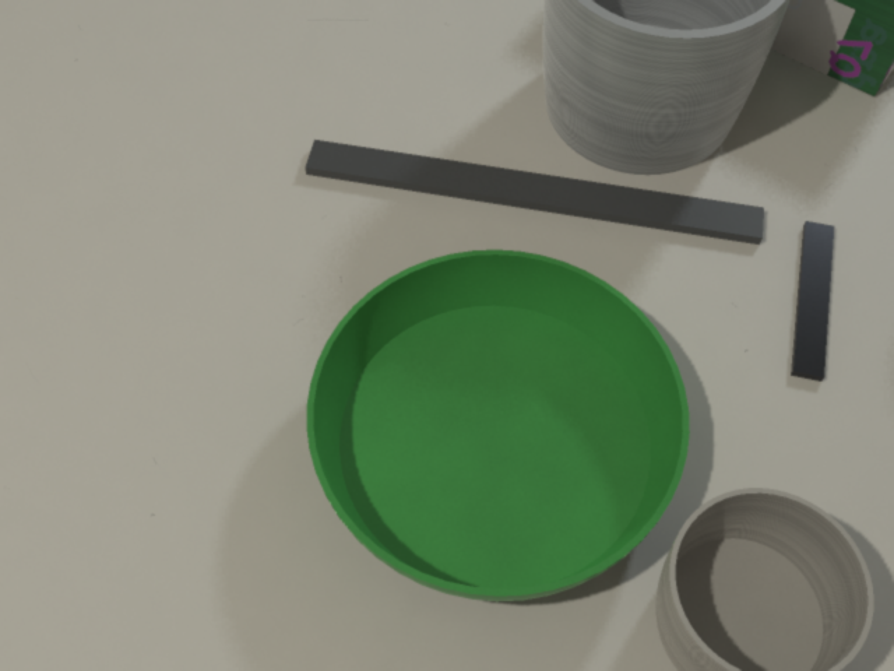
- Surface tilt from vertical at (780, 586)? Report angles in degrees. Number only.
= 90
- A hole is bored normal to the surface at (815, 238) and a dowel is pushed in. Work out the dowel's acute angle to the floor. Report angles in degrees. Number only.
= 90
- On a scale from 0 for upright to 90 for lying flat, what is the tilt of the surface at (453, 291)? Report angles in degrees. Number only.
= 19
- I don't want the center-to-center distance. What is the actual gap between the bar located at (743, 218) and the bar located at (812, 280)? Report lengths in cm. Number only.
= 1.5
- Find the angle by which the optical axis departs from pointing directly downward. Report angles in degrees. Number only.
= 30
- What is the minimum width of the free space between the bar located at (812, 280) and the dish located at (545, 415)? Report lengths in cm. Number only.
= 4.8
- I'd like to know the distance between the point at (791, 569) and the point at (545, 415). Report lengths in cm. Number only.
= 8.8
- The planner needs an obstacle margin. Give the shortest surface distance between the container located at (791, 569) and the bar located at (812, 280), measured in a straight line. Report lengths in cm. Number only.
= 6.2
